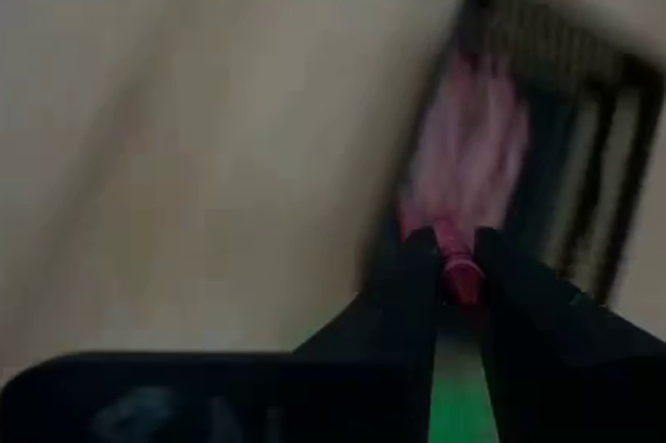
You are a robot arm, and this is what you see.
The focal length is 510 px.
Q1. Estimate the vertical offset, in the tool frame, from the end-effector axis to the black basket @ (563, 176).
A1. down 4.2 centimetres

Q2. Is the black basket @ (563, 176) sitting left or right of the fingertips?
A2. right

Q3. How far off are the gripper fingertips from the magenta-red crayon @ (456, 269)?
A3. about 1.7 centimetres

